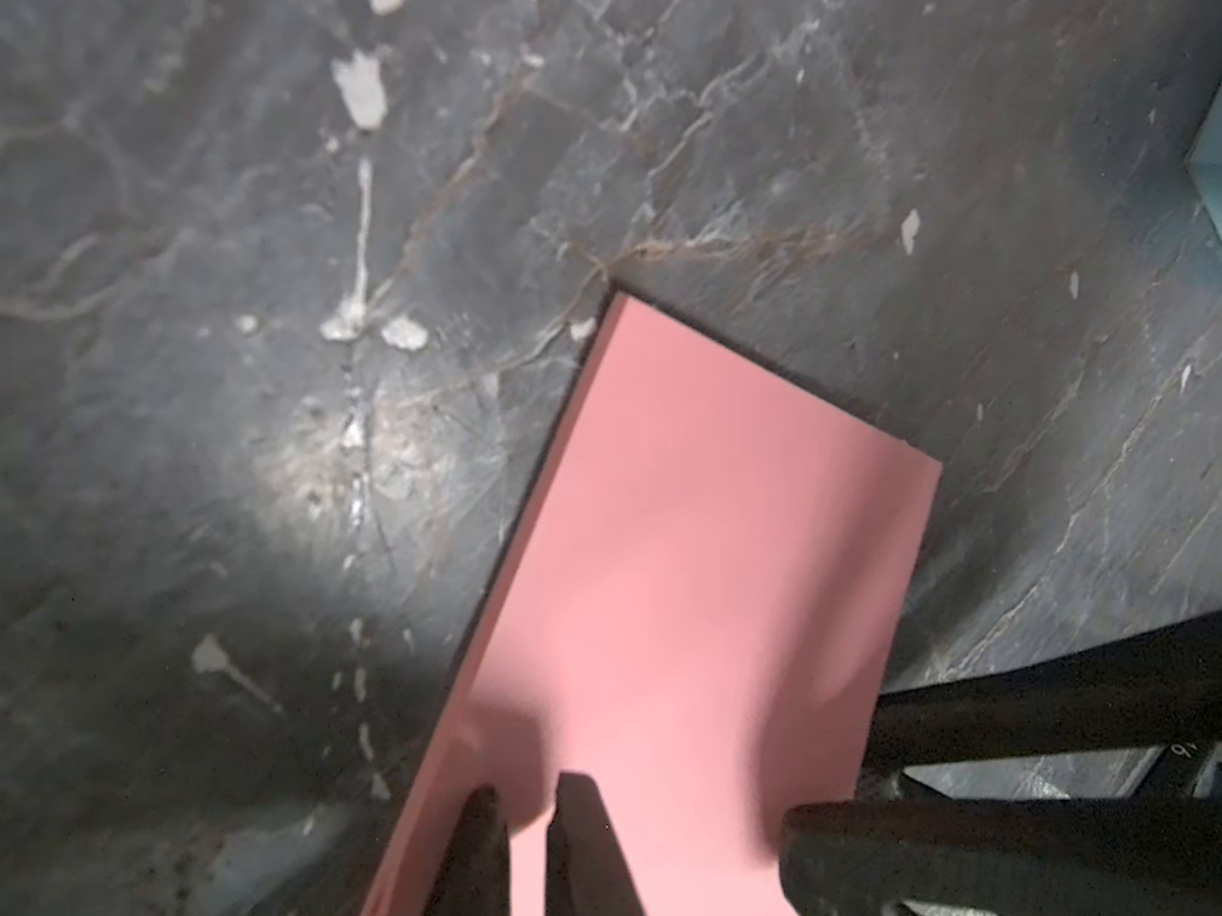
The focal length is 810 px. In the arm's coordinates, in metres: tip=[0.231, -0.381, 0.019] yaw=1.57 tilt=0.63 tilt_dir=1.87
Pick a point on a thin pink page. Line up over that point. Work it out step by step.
Thin pink page: pixel (713, 552)
Where the gripper would land: (525, 832)
Offset right in the image ≈ 0.029 m
Offset up in the image ≈ 0.026 m
Image right, in the arm's axes = (cos(yaw), sin(yaw)) = (cos(1.57), sin(1.57)) = (0.001, 1.000)
Image up, in the arm's axes = (-sin(yaw), cos(yaw)) = (-1.000, 0.001)
Move = offset right × image right + offset up × image up = 0.029 × (0.001, 1.000) + 0.026 × (-1.000, 0.001) = (-0.026, 0.029) m
Target = tip + move = (0.231, -0.381) + (-0.026, 0.029) = (0.205, -0.352) m
Length of the move = √((-0.026)² + 0.029²) = 0.039 m
Lined up to begin with (within 0.02 m)? 0.039 ≥ 0.02, so no
